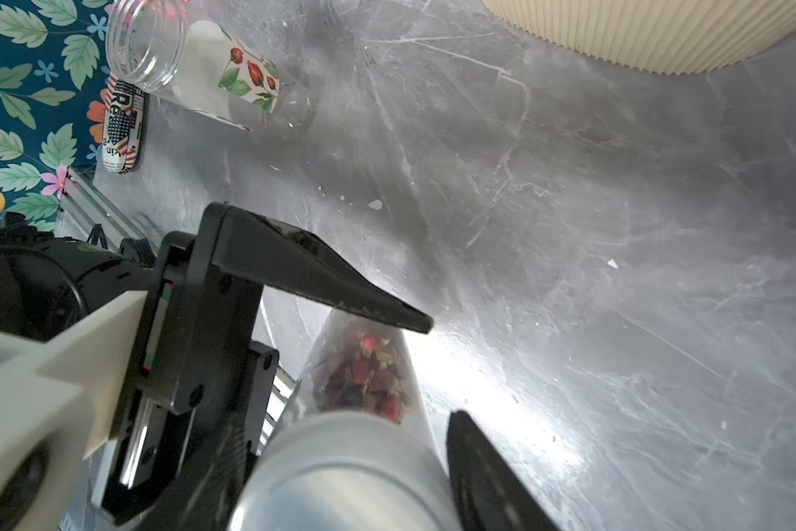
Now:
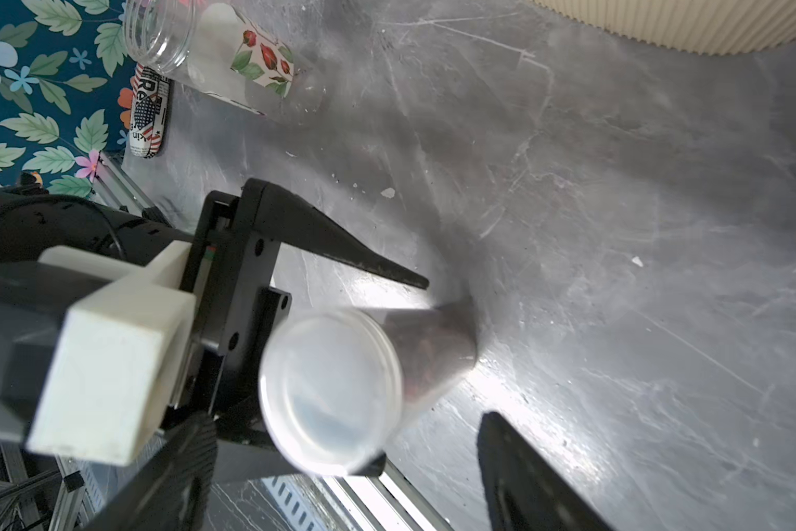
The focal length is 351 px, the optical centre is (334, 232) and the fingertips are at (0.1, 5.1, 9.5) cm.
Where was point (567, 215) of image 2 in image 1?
[547, 223]
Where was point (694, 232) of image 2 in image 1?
[661, 236]
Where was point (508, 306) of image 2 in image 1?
[496, 311]
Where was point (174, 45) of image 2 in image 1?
[162, 64]
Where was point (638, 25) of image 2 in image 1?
[605, 47]
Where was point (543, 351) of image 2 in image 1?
[531, 352]
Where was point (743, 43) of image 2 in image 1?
[697, 64]
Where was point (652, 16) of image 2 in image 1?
[618, 39]
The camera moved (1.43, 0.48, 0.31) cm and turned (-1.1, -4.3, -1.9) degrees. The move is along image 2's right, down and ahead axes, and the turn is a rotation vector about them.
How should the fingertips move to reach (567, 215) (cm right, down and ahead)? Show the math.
Match in image 1: (547, 223)
Lens distortion: small
With the camera's turn undone = (547, 223) rotated by (1.1, 4.3, 1.9) degrees = (585, 224)
Parallax in x = 585 − 567 = 18 px
Pixels from centre = 585 − 334 = 251 px
Depth = (focal length × move right − pixels from centre × move ahead) / parallax = (351 × 1.43 − 251 × 0.31) / 18 = (501.93 − 77.81) / 18 = 424.12 / 18 = 23.6 cm
Right of the camera ≈ 15.6 cm
Down from the camera ≈ -1.0 cm
From the fingertips = (right, down, depth) − fingertips = (15.6, -1.0, 23.6) − (0.1, 5.1, 9.5) = (15.5, -6.1, 14.1) cm
Between the fingers? no
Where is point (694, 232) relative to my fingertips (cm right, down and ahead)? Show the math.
Match in image 1: (661, 236)
Lens distortion: small
With the camera's turn undone = (661, 236) rotated by (1.1, 4.3, 1.9) degrees = (714, 241)
Parallax in x = 714 − 694 = 20 px
Pixels from centre = 714 − 334 = 380 px
Depth = (focal length × move right − pixels from centre × move ahead) / parallax = (351 × 1.43 − 380 × 0.31) / 20 = (501.93 − 117.8) / 20 = 384.13 / 20 = 19.2 cm
Right of the camera = (x − centre x) × depth / focal length = (694 − 334) × 19.2 / 351 = 19.7 cm
Down from the camera = (y − centre y) × depth / focal length = (232 − 232) × 19.2 / 351 = 0.0 cm
From the fingertips = (right, down, depth) − fingertips = (19.7, 0.0, 19.2) − (0.1, 5.1, 9.5) = (19.6, -5.1, 9.7) cm
Between the fingers? no
